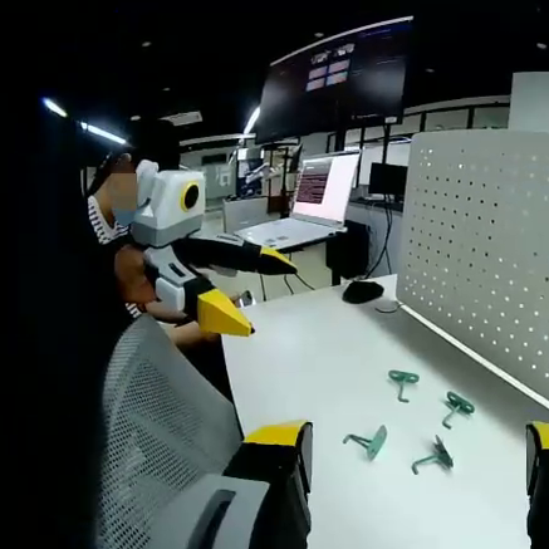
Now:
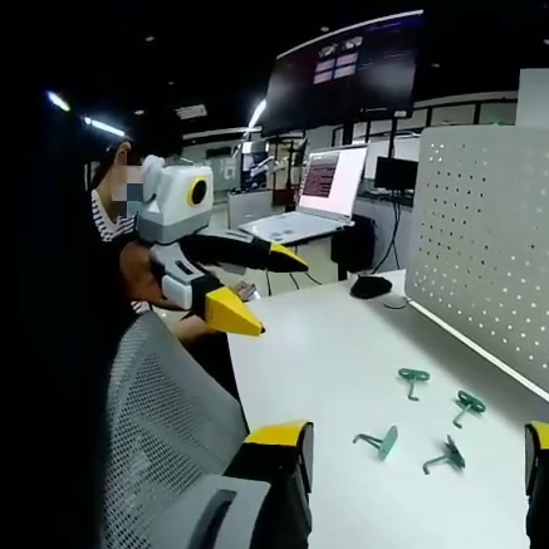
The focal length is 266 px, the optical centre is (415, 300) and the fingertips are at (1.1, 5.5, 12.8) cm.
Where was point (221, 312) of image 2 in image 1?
[213, 313]
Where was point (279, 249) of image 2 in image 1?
[269, 252]
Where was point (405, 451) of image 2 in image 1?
[394, 451]
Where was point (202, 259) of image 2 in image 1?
[195, 262]
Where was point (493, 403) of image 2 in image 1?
[483, 404]
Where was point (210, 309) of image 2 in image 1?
[202, 311]
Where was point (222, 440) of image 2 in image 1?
[217, 441]
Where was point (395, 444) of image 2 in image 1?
[384, 444]
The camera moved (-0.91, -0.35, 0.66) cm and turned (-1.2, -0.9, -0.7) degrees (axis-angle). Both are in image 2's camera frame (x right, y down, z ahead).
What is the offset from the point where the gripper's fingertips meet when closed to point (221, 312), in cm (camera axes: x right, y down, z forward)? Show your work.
Match in image 1: (213, 313)
Lens distortion: too large to triangulate
Depth ≈ 13.6 cm
Right of the camera ≈ -12.3 cm
Down from the camera ≈ 0.7 cm
From the fingertips = (right, down, depth) - fingertips = (-12.3, 0.7, 13.6) - (1.1, 5.5, 12.8) = (-13.4, -4.8, 0.8) cm
Would the fingertips close on that exact spot? no
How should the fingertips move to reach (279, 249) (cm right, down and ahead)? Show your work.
Match in image 1: (269, 252)
Lens distortion: too large to triangulate
Depth ≈ 24.9 cm
Right of the camera ≈ -14.3 cm
Down from the camera ≈ -5.4 cm
From the fingertips = (right, down, depth) - fingertips = (-14.3, -5.4, 24.9) - (1.1, 5.5, 12.8) = (-15.4, -10.9, 12.1) cm
Would the fingertips close on that exact spot? no
